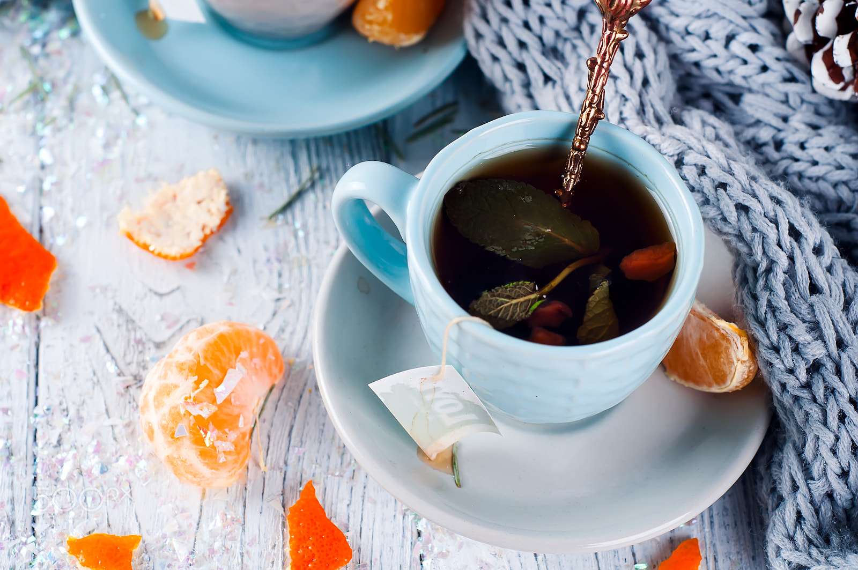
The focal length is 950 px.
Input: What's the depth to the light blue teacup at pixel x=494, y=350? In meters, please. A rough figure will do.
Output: 0.23 m.
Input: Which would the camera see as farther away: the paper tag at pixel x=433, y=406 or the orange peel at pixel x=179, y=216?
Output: The orange peel.
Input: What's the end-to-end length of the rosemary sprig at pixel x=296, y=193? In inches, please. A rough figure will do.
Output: 1 in.
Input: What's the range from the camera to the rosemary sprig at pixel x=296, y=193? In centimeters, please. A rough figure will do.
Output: 35 cm.
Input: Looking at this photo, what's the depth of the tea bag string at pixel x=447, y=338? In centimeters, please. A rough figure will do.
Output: 24 cm.
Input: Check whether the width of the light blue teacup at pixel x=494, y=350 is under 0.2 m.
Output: Yes.
